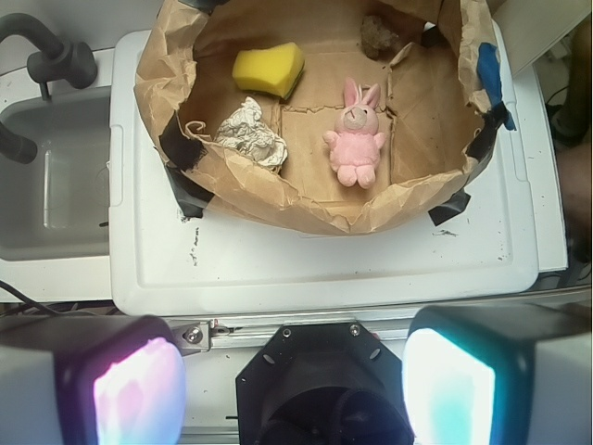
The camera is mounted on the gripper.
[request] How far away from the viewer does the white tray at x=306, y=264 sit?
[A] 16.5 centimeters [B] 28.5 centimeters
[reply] B
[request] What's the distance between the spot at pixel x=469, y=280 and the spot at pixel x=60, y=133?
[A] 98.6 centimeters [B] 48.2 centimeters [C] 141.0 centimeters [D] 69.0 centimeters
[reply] B
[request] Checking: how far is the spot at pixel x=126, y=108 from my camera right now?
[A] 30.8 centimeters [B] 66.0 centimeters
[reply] A
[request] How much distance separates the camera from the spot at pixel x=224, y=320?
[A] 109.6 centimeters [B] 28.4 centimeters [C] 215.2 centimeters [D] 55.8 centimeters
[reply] B
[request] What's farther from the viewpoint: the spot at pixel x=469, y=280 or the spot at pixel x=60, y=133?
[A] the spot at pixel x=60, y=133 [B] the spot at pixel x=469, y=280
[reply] A
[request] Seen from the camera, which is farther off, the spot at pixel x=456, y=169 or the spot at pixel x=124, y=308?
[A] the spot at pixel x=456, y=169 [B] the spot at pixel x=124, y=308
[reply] B
